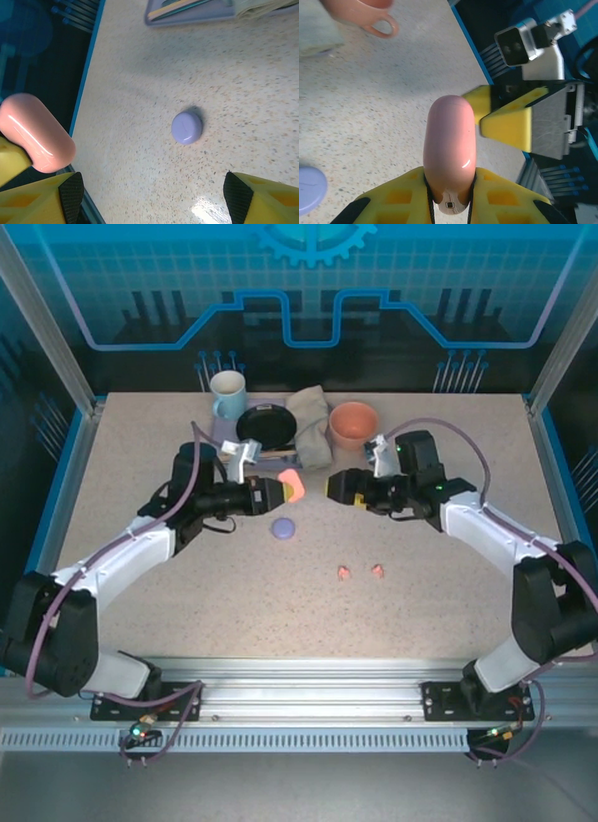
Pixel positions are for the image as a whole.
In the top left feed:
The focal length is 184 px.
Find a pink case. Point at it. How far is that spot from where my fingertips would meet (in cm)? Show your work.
Where the fingertips would meet: at (152, 181), depth ~ 9.3 cm
Pink case: at (35, 132), depth ~ 11.4 cm
Forward = object depth - fingertip depth = 11.4 - 9.3 = 2.1 cm
Right of the fingertips ~ -7.4 cm
Down from the fingertips ~ -2.3 cm
Total distance = sqrt(forward**2 + right**2 + down**2) = sqrt(2.1**2 + (-7.4)**2 + (-2.3)**2) = 8.0 cm
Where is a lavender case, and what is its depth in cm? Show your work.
Position in the image: (187, 127)
Edge pixels: (187, 110), (187, 144)
Apparent size = 144 - 110 = 34 px
True size ~ 5.0 cm
Depth = focal length * true size / apparent size = 184 * 5.0 / 34 = 27.1 cm
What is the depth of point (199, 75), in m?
0.281
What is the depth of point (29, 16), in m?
0.567
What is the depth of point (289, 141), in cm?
18.4
